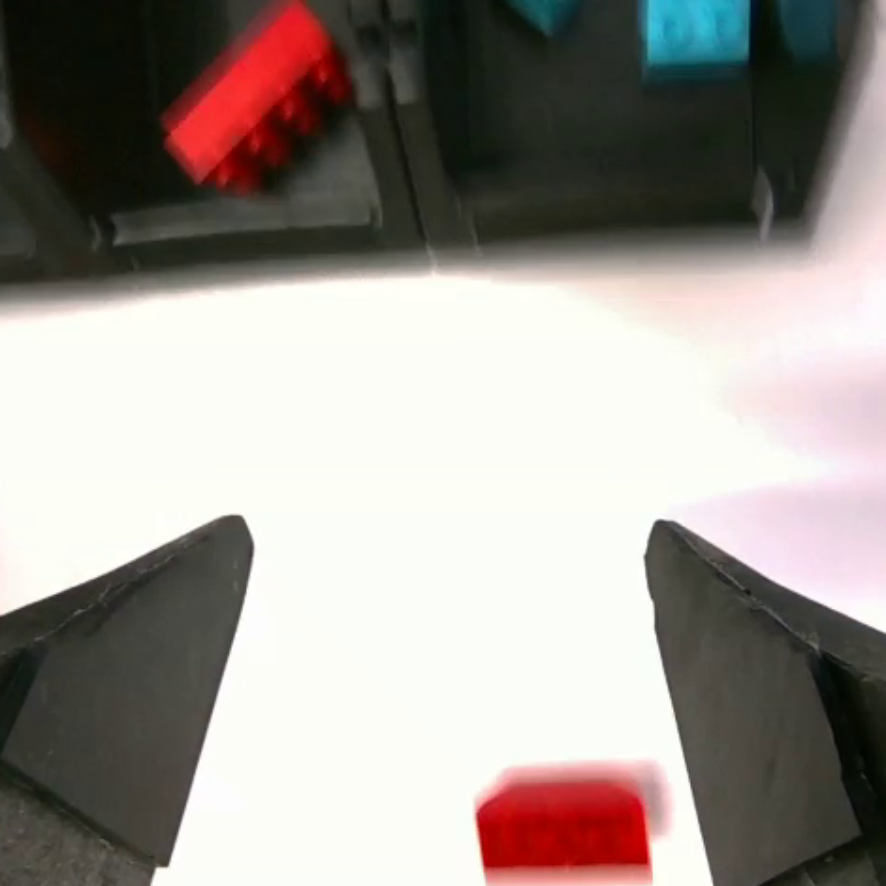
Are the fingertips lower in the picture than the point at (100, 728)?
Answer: no
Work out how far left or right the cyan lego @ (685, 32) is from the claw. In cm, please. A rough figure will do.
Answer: right: 7
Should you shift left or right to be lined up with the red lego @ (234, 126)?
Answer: left
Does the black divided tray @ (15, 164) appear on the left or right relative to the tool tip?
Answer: left
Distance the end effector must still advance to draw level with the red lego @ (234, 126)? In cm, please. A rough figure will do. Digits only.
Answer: 15
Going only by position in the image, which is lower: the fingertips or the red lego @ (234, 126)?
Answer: the fingertips
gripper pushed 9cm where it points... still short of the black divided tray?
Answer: yes
